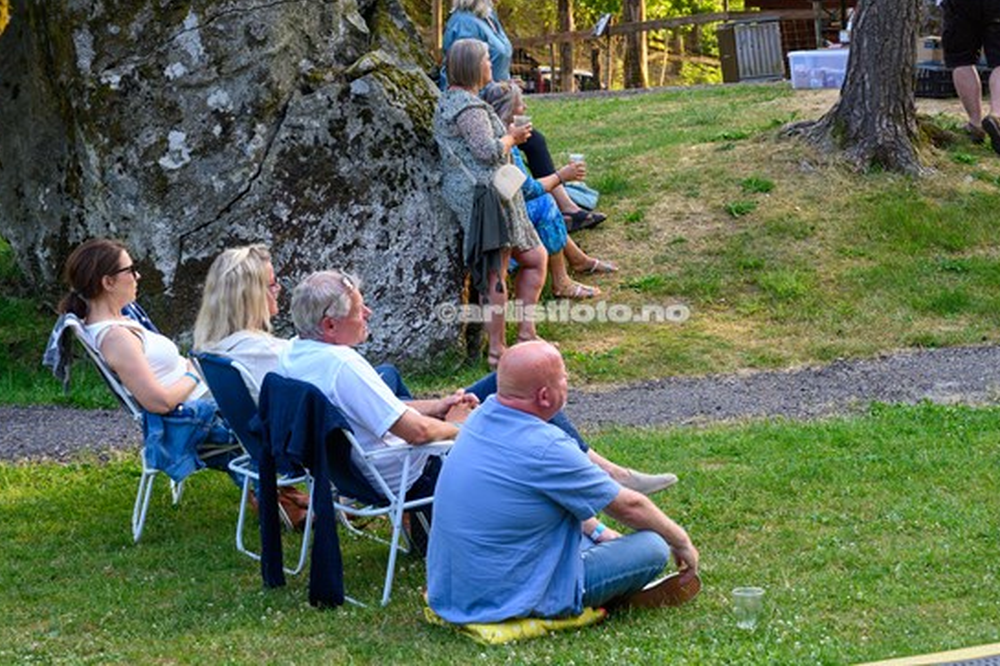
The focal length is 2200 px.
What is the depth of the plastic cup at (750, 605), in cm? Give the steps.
Edges: (747, 586), (747, 630)
Physical span ≈ 13.0 cm
Span in pixels = 630 - 586 = 44 px
Distance = focal length · physical span / span in pixels = 2200 · 13.0 / 44 = 650.0 cm
